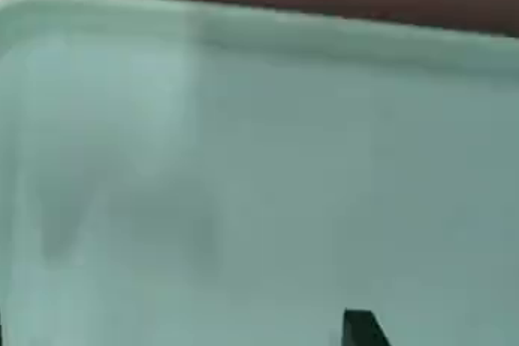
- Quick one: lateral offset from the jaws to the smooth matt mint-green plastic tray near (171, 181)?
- Left 0.3 centimetres
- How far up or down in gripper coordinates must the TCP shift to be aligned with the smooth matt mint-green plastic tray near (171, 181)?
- Up 3.1 centimetres
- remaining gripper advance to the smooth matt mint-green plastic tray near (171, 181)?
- 2.7 centimetres
